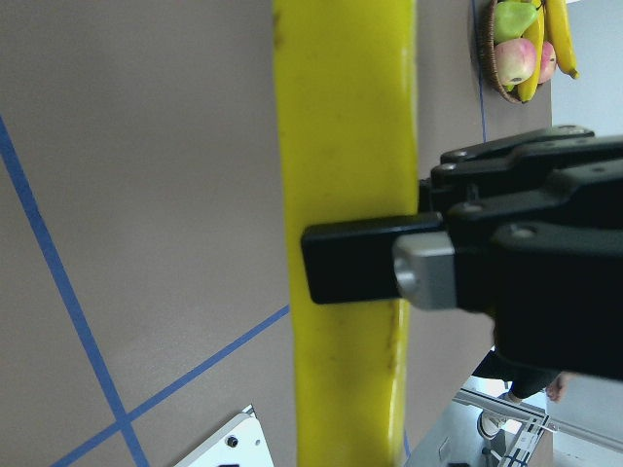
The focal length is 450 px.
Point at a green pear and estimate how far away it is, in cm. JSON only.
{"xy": [516, 17], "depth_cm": 79.9}
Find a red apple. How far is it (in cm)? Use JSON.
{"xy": [516, 53], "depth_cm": 80.8}
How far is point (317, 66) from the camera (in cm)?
10.6
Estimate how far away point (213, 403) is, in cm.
49.6
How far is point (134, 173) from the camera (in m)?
0.41
